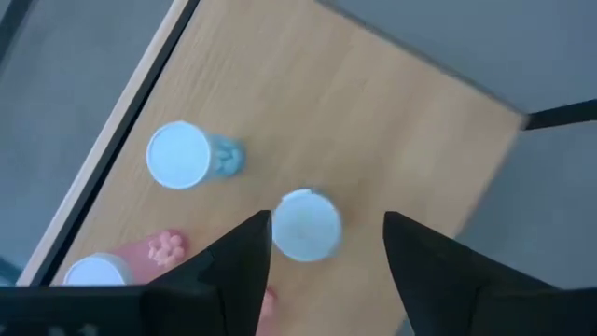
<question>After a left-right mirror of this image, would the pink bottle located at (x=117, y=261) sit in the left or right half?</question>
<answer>Right.</answer>
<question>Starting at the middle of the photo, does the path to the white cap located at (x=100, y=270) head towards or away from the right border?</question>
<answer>Away from.</answer>
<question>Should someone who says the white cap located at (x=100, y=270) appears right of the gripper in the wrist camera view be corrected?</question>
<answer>Yes.</answer>
